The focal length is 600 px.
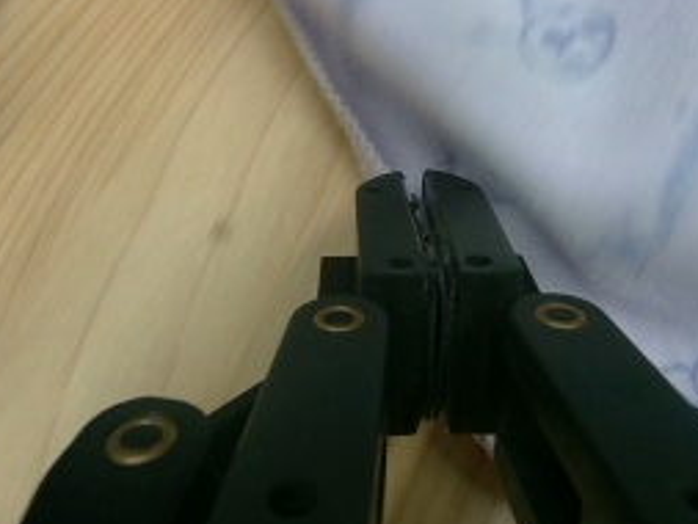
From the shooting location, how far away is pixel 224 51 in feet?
0.42

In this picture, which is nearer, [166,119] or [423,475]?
[423,475]

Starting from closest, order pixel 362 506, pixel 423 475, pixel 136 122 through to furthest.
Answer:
pixel 362 506 → pixel 423 475 → pixel 136 122

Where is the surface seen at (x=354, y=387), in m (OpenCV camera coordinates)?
(0.001, 0.013, 0.064)

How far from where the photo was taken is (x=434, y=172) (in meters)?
0.10

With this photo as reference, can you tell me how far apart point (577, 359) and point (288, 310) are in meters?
0.06

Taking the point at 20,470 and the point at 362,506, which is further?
the point at 20,470

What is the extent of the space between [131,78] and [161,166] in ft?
0.07

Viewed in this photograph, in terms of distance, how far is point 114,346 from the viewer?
0.360 feet

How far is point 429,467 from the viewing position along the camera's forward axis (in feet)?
0.34

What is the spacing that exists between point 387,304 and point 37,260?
0.07 meters

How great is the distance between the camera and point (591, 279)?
0.339ft

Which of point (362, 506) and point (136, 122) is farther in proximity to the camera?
point (136, 122)

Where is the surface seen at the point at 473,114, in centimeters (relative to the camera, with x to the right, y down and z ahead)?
(2.2, -2.7, 10.6)

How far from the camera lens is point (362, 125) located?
0.358 feet

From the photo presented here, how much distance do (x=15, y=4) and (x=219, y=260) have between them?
0.08 meters

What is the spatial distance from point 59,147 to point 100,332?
1.59 inches

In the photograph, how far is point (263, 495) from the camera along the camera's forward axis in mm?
52

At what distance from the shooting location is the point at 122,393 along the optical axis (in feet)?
0.35

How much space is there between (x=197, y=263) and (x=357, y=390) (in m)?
0.06

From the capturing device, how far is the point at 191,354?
109 mm

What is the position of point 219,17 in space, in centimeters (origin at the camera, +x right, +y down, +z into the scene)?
(-2.9, -5.5, 13.2)

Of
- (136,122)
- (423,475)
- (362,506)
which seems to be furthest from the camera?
(136,122)
